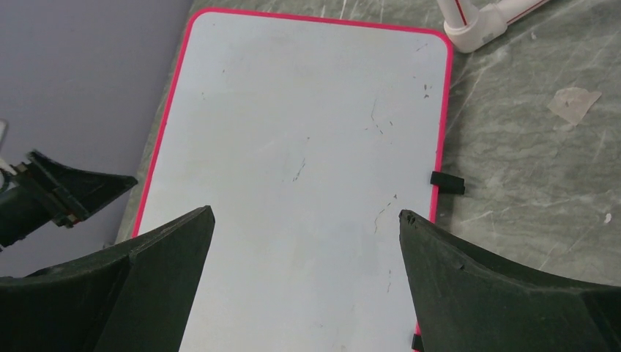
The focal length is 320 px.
**Question:** what depth is the surface at column 135, row 284 at
I need it in inches. Round it. Tell me briefly.
**Answer:** Approximately 3 inches.

**Question:** Range to the surface at column 337, row 203 (inches)? Round it. Tell me briefly.
**Answer:** 12 inches or so.

**Question:** Is the surface at column 351, row 245 more distant from the camera than 7.1 inches?
**Answer:** yep

